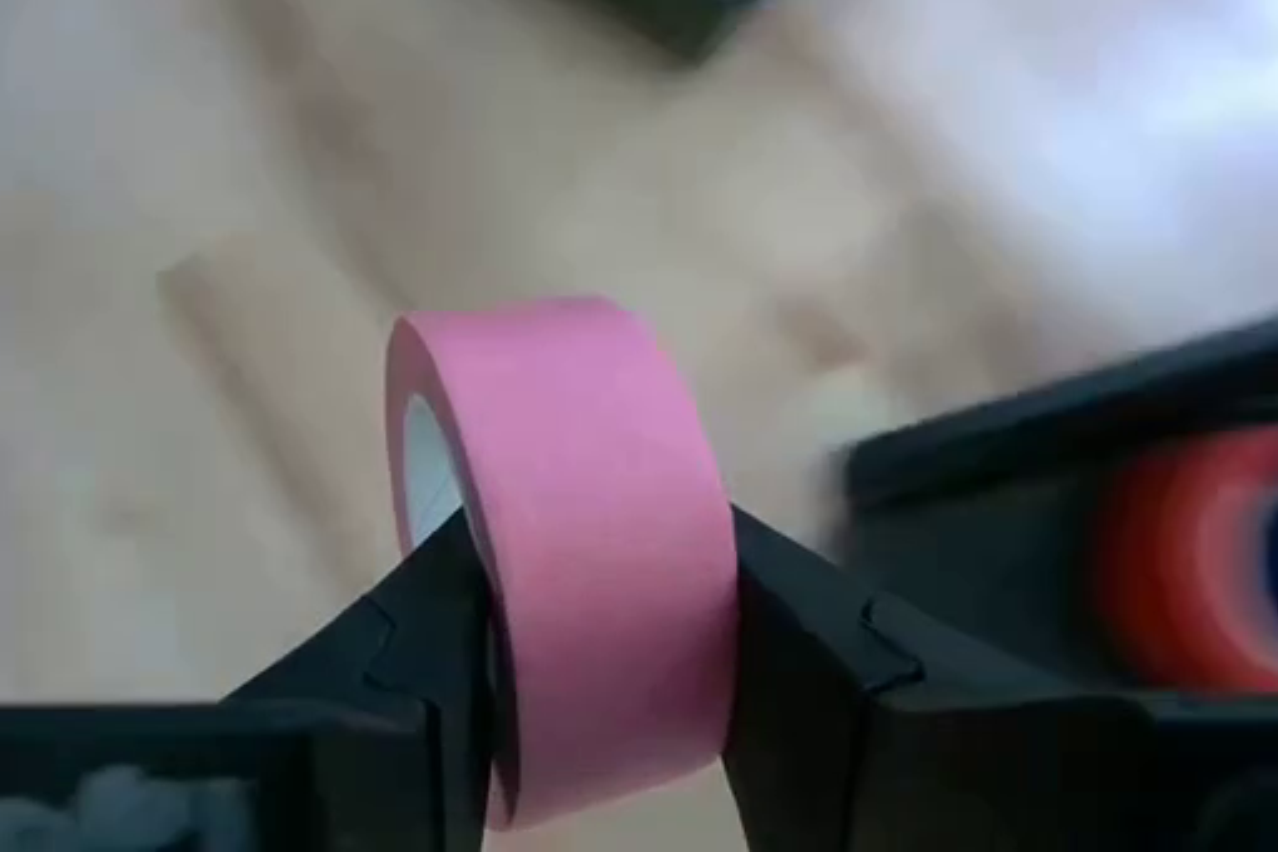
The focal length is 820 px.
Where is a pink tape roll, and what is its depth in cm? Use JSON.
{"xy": [545, 429], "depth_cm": 8.2}
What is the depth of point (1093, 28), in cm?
21.1
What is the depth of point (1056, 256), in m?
0.198
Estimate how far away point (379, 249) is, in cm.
20.0
